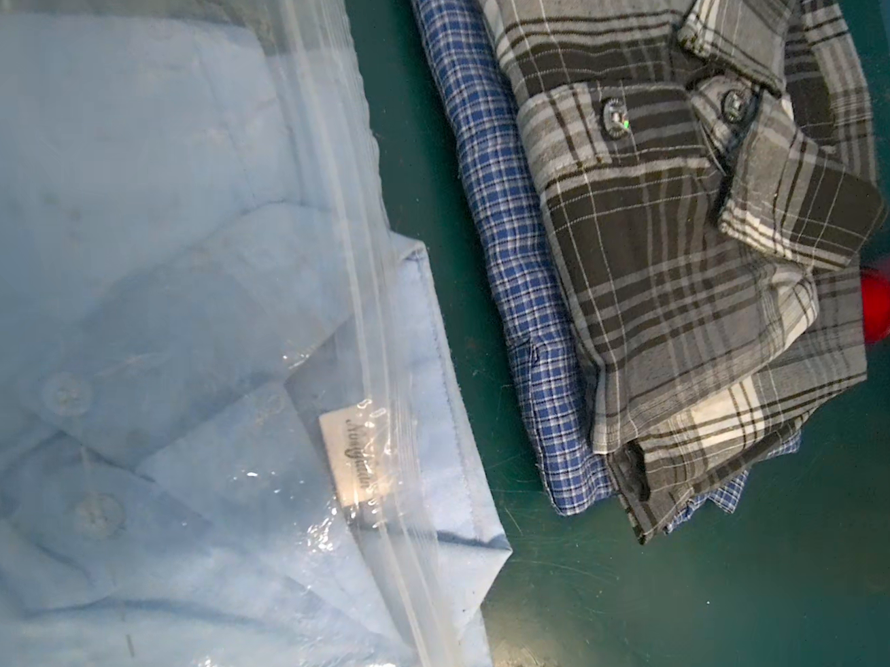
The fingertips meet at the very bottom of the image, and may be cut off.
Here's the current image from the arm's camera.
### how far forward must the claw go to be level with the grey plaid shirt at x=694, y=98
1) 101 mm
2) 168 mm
2)

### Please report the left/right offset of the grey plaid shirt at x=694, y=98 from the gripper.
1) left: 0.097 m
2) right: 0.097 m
2)

